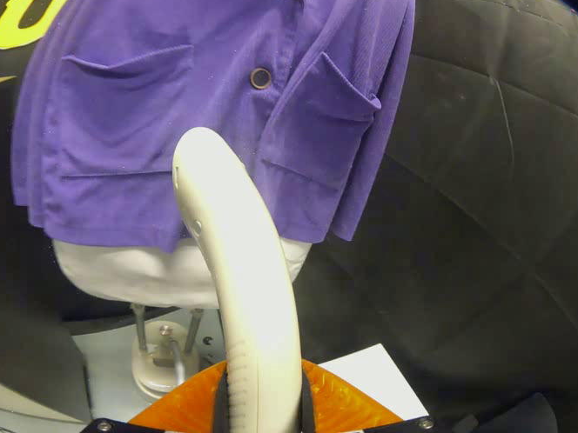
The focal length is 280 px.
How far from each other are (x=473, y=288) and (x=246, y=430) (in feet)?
1.78

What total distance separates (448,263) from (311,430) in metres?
0.55

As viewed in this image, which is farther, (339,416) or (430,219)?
(430,219)

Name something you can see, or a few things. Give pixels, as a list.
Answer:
- white mannequin torso (135, 270)
- purple short-sleeved shirt (187, 84)
- cream garment steamer (243, 283)
- pale table (110, 388)
- white sheet (374, 379)

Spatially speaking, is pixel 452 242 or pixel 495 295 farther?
pixel 452 242

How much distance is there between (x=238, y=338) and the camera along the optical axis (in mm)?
98

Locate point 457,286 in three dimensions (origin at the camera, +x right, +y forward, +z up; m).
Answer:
(0.344, 0.489, -0.151)

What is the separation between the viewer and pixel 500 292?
0.41 m

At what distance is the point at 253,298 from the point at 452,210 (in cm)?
54.1

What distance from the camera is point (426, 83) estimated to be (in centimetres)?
53.4

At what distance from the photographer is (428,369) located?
507 millimetres

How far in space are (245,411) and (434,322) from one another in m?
0.58

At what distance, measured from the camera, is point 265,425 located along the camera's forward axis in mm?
76

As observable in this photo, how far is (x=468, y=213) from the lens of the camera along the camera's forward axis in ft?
1.59

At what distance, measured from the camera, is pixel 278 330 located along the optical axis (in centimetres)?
10.0

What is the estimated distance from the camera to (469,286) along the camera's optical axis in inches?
18.39

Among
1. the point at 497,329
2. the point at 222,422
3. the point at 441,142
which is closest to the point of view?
the point at 222,422

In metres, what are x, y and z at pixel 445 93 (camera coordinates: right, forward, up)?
(0.347, 0.506, 0.318)
